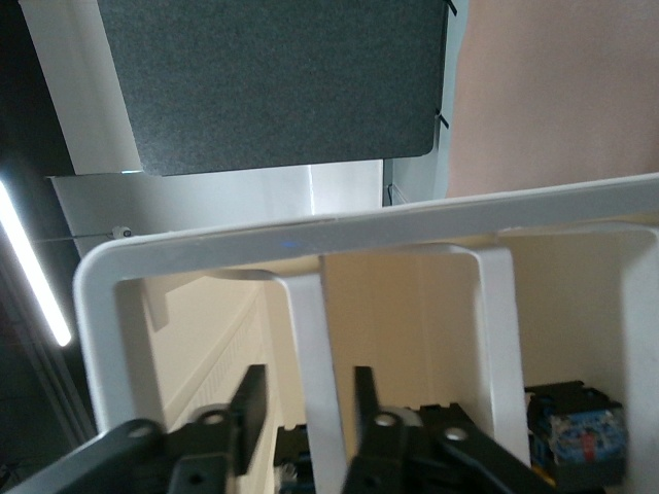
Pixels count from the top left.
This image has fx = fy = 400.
From where the camera is, is point 596,387 the more distant one compared to the thin white upright strip at pixel 308,359? Return JSON. -> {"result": true}
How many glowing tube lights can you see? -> Just one
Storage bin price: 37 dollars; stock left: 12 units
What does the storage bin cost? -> The storage bin costs 37 dollars.
Could you work out the distance between the thin white upright strip at pixel 308,359 and point 577,167 in inches? Return JSON. -> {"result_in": 12}
Of the two, point 500,429 and point 577,167, which is closest to the camera? Return JSON. -> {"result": "point 500,429"}
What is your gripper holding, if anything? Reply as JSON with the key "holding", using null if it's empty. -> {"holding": null}
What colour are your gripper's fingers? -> Your gripper's fingers are black.
